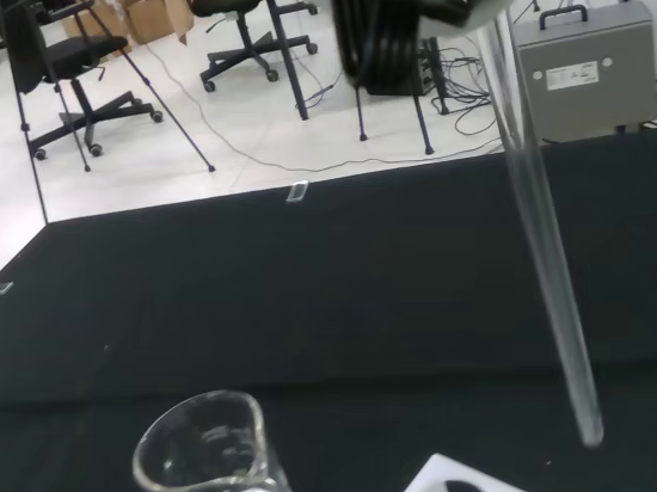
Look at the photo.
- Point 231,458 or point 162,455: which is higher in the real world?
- point 162,455
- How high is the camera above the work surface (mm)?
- 344 mm
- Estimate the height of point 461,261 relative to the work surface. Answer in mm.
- 0 mm
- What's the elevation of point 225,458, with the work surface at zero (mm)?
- 53 mm
